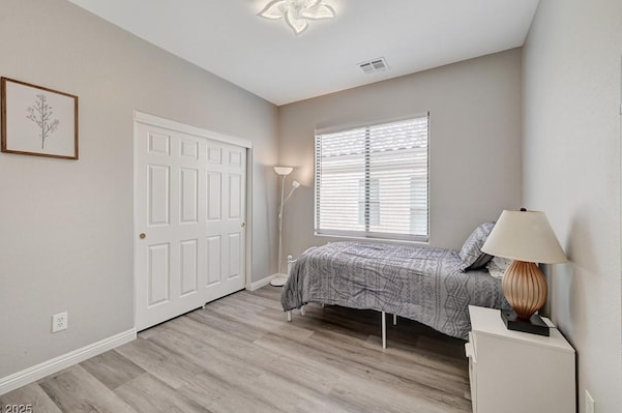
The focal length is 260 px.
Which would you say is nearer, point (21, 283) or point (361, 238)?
point (21, 283)

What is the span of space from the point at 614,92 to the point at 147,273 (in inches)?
130

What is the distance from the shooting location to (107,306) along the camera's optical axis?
84.7 inches

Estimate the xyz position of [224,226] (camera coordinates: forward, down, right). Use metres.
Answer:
(3.34, 0.25, -1.14)

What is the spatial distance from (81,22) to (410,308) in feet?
11.4

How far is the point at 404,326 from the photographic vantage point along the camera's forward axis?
2620 mm

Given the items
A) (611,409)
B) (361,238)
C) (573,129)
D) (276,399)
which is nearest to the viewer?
(611,409)

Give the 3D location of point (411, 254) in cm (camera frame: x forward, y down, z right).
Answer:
(274, 50, 105)

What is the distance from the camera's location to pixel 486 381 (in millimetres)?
1414

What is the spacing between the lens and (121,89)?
86.9 inches

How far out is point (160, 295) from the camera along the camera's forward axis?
2604 millimetres

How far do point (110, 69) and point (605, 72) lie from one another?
10.3 ft

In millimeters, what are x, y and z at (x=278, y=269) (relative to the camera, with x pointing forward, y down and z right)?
(4112, 1001, -519)

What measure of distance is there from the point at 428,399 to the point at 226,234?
2658mm

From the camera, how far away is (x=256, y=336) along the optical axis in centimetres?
238

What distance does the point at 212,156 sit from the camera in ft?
10.3

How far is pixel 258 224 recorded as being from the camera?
3776mm

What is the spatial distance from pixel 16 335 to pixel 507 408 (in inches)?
118

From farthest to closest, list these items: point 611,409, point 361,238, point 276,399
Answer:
point 361,238 → point 276,399 → point 611,409

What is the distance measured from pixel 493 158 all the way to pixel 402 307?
182cm

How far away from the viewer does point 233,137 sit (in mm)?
3311

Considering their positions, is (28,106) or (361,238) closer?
(28,106)

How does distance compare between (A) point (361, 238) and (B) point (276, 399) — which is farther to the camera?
(A) point (361, 238)
